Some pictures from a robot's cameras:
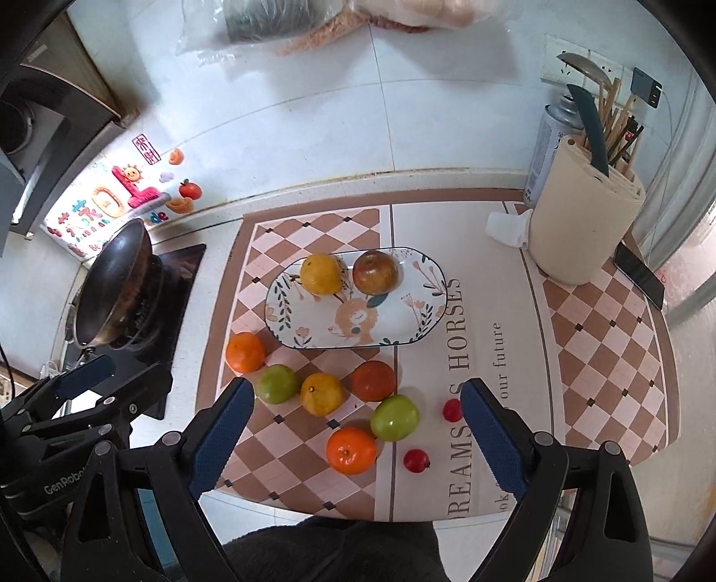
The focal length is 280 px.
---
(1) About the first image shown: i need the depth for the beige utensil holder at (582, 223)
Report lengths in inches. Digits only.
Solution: 10.2
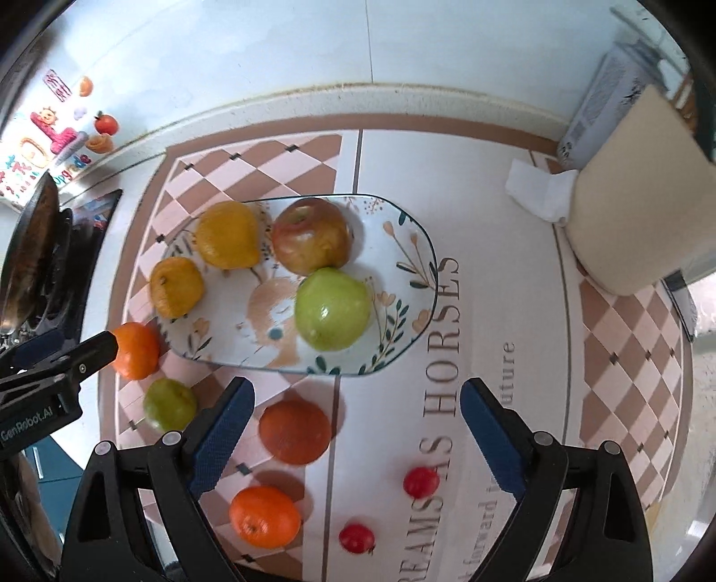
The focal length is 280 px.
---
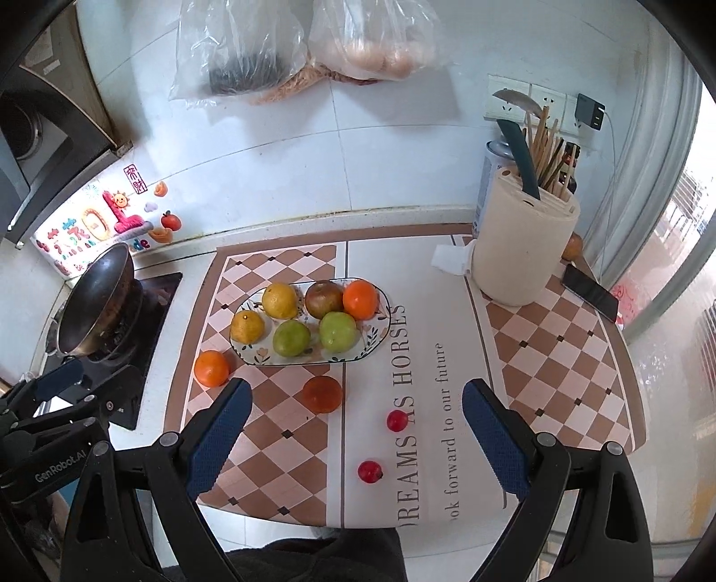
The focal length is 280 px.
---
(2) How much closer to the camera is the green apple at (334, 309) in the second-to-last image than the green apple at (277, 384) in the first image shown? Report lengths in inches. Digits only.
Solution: 6.3
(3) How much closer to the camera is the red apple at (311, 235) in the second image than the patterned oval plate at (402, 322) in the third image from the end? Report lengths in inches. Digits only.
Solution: 7.6
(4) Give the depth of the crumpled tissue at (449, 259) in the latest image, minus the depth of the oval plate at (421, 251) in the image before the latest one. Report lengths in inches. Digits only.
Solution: 11.0
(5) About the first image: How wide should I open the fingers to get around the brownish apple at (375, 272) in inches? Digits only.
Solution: 2.5
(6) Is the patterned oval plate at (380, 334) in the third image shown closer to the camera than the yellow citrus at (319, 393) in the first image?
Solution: no
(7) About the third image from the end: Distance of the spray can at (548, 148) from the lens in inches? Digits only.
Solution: 12.0
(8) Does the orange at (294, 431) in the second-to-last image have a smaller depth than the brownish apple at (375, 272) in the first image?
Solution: yes
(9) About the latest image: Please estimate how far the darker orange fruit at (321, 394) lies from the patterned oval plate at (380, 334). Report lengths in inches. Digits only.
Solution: 5.1
